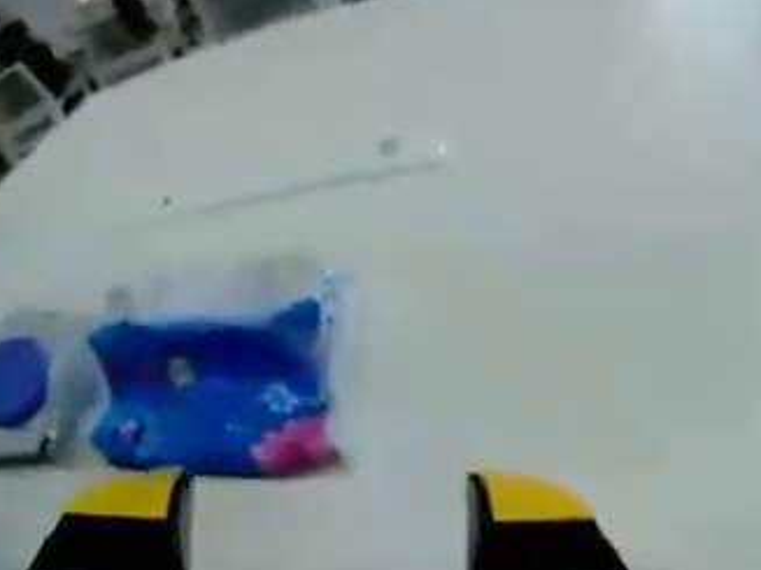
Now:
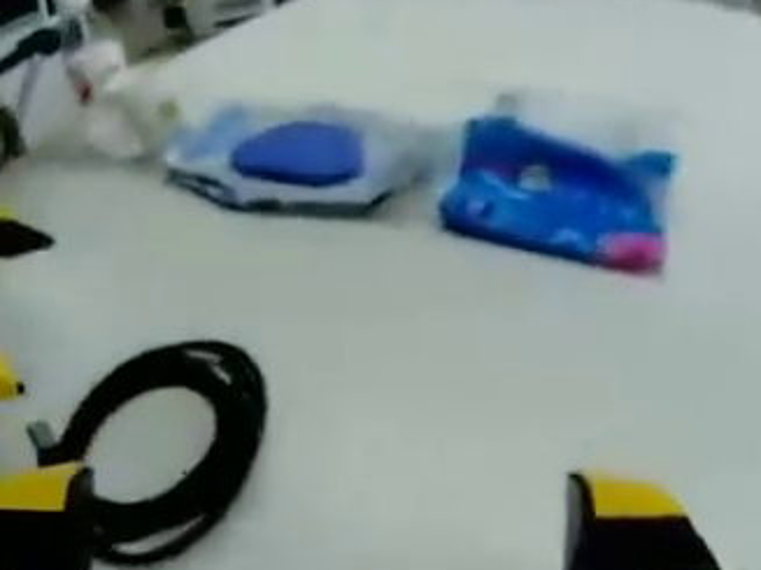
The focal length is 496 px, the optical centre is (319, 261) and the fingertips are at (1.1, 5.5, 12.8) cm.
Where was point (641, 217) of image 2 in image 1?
[299, 393]
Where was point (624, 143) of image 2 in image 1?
[270, 295]
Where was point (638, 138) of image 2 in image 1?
[283, 284]
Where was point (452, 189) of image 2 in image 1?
[106, 413]
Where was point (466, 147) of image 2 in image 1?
[102, 362]
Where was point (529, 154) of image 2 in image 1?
[165, 348]
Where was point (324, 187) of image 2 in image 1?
[19, 427]
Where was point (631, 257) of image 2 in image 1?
[292, 457]
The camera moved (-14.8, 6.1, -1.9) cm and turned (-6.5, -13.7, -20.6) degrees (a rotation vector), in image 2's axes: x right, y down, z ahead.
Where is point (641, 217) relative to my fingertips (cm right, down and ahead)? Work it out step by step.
In image 1: (299, 393)
Lens distortion: too large to triangulate
Depth by eye ~ 22.8 cm
Right of the camera ~ 17.5 cm
Down from the camera ~ -2.4 cm
Offset = (right, down, depth) - fingertips = (17.5, -2.4, 22.8) - (1.1, 5.5, 12.8) = (16.4, -7.9, 10.0) cm
Is that point where the fingertips would close? no
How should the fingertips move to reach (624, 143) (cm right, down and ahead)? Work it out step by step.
In image 1: (270, 295)
Lens distortion: too large to triangulate
Depth by eye ~ 24.3 cm
Right of the camera ~ 17.7 cm
Down from the camera ~ -6.9 cm
Offset = (right, down, depth) - fingertips = (17.7, -6.9, 24.3) - (1.1, 5.5, 12.8) = (16.6, -12.4, 11.5) cm
Is that point where the fingertips would close? no
